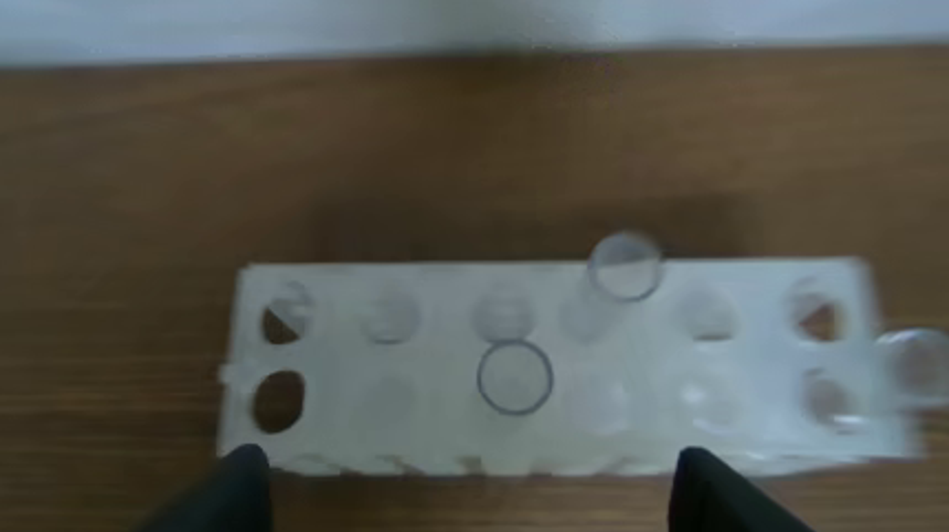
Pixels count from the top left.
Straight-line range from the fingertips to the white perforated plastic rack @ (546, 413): 4.0 in.
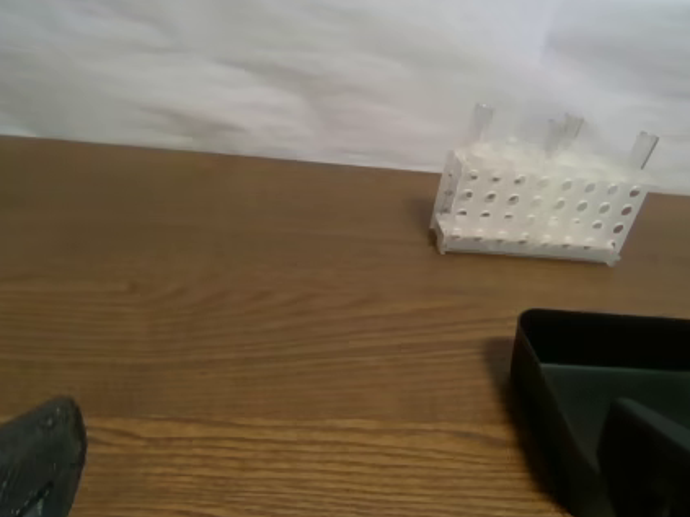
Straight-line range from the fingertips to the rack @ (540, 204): 16.8 in.
